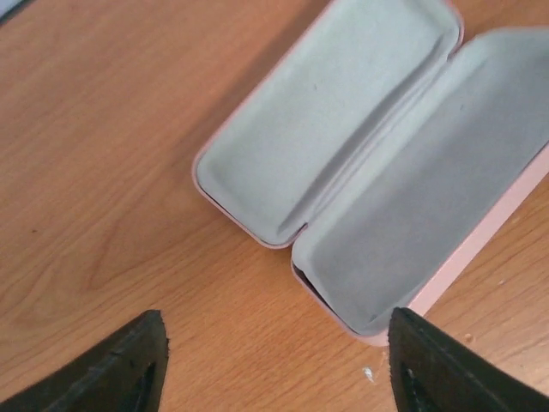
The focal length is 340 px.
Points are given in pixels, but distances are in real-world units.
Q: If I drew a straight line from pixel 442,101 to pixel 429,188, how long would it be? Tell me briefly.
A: Estimated: 52 mm.
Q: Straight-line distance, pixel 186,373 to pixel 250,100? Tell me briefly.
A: Somewhere around 168 mm.
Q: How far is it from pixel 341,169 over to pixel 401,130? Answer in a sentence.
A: The distance is about 41 mm.
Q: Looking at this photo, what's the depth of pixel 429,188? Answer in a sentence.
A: The camera is 186 mm from pixel 429,188.
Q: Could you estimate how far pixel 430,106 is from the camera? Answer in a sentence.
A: I'd estimate 193 mm.
